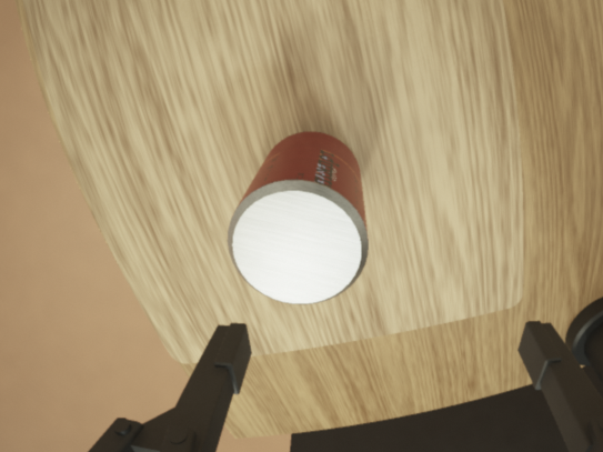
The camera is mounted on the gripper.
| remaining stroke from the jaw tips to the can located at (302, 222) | 8.5 centimetres |
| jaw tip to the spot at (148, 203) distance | 26.7 centimetres |
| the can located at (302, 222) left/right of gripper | Left |
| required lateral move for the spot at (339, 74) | Left |
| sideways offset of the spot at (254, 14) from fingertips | 8.0 centimetres left |
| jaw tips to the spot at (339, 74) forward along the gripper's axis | 19.3 centimetres |
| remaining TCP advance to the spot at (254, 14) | 18.9 centimetres |
